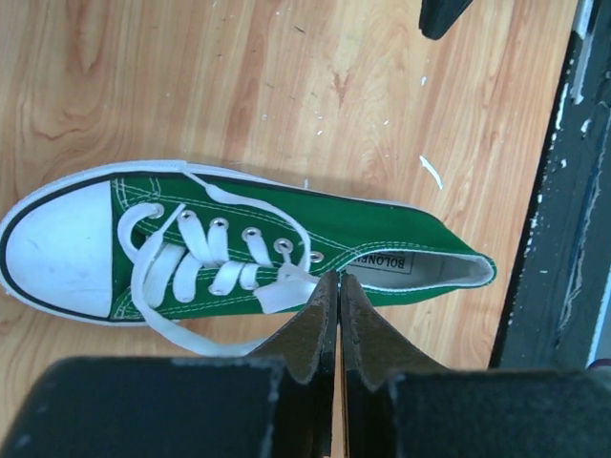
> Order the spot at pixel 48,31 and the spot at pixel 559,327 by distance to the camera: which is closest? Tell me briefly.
The spot at pixel 48,31 is closest.
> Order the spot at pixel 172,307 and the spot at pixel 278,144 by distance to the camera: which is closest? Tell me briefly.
The spot at pixel 172,307 is closest.
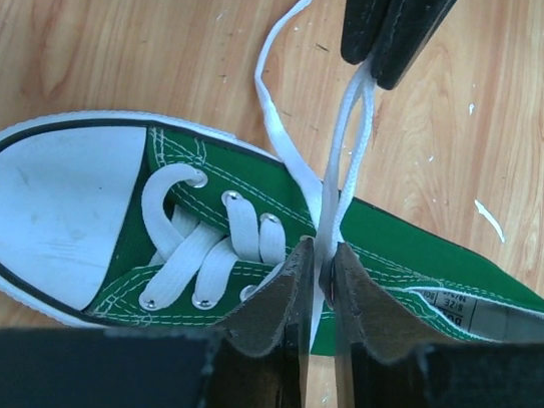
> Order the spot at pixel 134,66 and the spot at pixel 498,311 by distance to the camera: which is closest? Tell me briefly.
The spot at pixel 498,311 is closest.
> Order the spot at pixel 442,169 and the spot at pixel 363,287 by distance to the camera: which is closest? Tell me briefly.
The spot at pixel 363,287 is closest.
